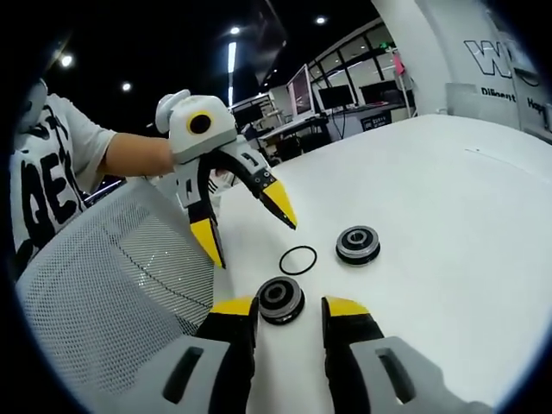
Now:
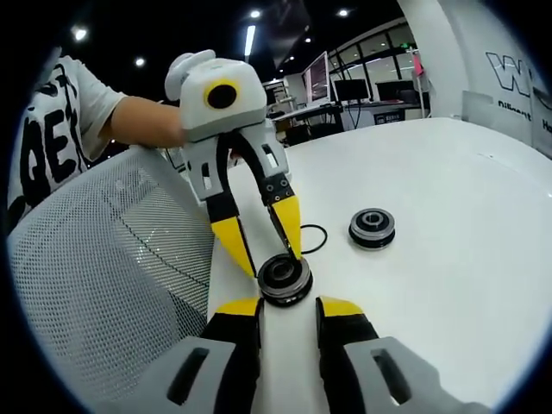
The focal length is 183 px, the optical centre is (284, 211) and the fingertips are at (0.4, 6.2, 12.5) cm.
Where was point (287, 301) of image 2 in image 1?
[284, 319]
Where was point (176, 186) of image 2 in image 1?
[170, 215]
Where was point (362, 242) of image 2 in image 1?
[349, 260]
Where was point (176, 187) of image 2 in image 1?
[170, 215]
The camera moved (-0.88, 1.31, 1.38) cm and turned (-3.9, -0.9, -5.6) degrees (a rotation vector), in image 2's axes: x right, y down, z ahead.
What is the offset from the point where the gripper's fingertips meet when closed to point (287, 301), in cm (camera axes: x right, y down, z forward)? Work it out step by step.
Match in image 1: (284, 319)
Lens distortion: too large to triangulate
Depth by eye ≈ 12.1 cm
Right of the camera ≈ 0.3 cm
Down from the camera ≈ 6.4 cm
Offset = (right, down, depth) − fingertips = (0.3, 6.4, 12.1) − (0.4, 6.2, 12.5) = (-0.1, 0.2, -0.4) cm
If I closed now, would that point be between the fingertips? yes
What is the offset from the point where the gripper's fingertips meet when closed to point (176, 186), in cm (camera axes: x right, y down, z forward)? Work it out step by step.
Match in image 1: (170, 215)
Lens distortion: too large to triangulate
Depth by eye ≈ 25.6 cm
Right of the camera ≈ -17.4 cm
Down from the camera ≈ -4.0 cm
Offset = (right, down, depth) − fingertips = (-17.4, -4.0, 25.6) − (0.4, 6.2, 12.5) = (-17.8, -10.2, 13.1) cm
If I closed now, would that point be between the fingertips? no
